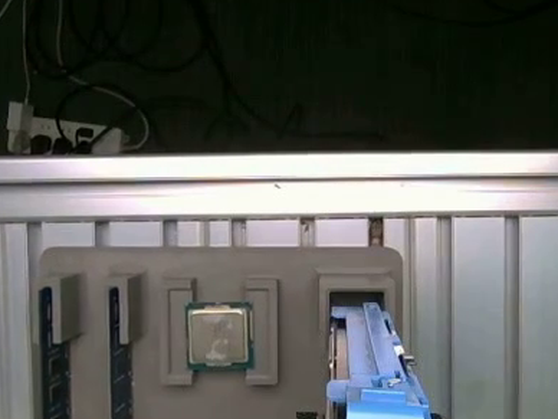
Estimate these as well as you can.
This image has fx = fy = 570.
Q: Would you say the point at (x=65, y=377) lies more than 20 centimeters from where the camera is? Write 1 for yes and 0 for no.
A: 1
